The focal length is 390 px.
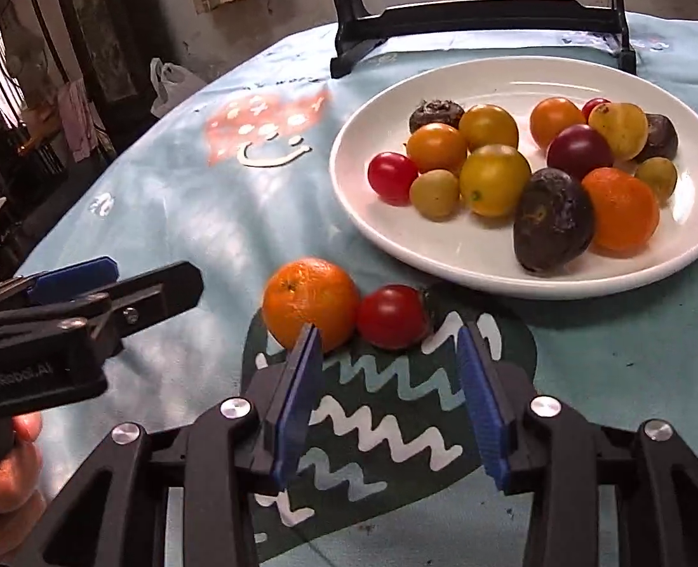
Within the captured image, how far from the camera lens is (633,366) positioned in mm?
130

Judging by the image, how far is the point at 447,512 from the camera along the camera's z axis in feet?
0.412

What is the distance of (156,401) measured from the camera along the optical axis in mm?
195

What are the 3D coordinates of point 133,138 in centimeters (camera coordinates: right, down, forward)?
(-104.0, -63.9, 155.6)

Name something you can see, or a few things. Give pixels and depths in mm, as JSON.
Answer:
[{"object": "plate", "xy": [697, 240], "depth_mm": 120}, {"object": "tomato", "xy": [393, 316], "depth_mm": 163}]

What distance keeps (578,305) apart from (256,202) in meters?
0.229

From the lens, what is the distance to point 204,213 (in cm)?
29.7

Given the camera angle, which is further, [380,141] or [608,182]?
[380,141]

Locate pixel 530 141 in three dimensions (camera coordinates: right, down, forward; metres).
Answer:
(0.125, -0.097, 0.237)

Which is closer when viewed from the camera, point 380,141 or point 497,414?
point 497,414

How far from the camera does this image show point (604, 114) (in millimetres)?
174

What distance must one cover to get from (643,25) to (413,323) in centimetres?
56.2

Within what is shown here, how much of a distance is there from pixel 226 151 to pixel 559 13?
40.1 centimetres

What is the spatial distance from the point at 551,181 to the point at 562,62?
0.632 ft

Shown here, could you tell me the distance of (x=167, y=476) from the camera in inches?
2.82

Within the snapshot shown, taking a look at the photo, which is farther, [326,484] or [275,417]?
[326,484]

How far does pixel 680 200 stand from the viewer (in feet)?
0.531

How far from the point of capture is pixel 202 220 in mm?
293
